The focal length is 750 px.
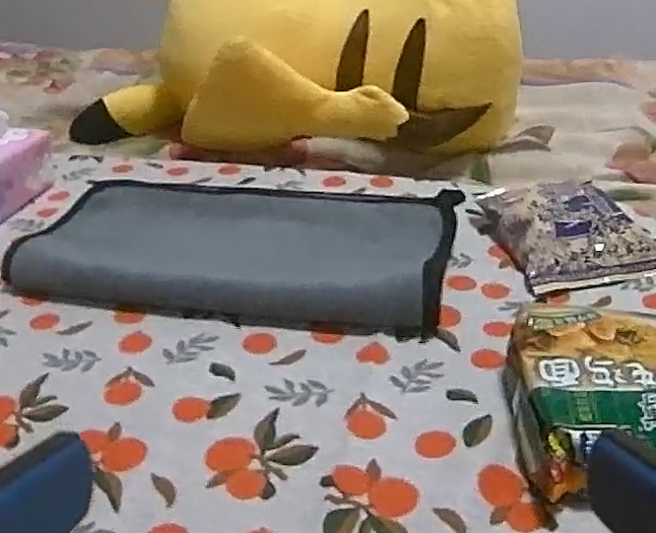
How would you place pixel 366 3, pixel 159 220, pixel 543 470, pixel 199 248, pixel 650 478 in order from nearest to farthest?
pixel 650 478
pixel 543 470
pixel 199 248
pixel 159 220
pixel 366 3

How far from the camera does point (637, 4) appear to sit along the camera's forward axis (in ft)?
5.203

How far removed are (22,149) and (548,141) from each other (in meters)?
0.532

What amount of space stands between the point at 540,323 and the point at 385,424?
98 mm

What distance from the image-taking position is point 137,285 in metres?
0.472

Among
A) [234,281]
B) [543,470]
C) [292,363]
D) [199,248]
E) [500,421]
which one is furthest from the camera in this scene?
[199,248]

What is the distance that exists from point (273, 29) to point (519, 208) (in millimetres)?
314

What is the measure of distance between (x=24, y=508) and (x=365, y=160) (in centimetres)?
67.2

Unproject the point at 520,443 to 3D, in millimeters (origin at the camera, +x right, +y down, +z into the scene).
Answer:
(96, 88, 360)

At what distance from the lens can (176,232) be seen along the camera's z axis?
0.543m

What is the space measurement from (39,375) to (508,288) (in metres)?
0.306

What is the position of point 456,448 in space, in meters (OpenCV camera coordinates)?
(0.064, 0.091, 0.364)

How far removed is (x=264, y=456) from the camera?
36.2cm

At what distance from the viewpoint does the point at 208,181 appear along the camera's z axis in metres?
0.659

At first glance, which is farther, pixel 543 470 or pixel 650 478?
pixel 543 470

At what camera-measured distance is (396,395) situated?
404mm

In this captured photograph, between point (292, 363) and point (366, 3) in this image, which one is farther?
point (366, 3)

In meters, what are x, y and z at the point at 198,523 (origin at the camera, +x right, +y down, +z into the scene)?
(-0.058, 0.115, 0.322)

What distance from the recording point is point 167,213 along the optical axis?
57.7 cm

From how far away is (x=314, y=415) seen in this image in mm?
388

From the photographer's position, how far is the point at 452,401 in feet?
1.307

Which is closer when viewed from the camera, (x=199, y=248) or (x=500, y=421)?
(x=500, y=421)

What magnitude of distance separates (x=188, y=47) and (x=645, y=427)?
1.884ft
